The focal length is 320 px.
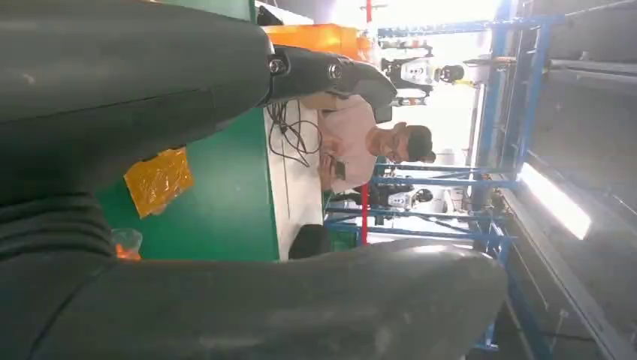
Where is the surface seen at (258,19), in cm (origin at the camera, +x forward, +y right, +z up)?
(78.8, -15.7, 40.0)

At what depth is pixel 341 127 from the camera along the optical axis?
160.1 cm

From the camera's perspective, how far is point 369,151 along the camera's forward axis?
164.9 cm

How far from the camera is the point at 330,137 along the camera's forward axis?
1.594 m

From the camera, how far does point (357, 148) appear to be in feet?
5.341

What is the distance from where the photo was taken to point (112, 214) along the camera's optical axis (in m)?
0.399

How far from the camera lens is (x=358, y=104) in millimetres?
1620

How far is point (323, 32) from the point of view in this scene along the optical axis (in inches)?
20.68

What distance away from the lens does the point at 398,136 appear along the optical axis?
4.794 feet

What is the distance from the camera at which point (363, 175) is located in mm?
1698
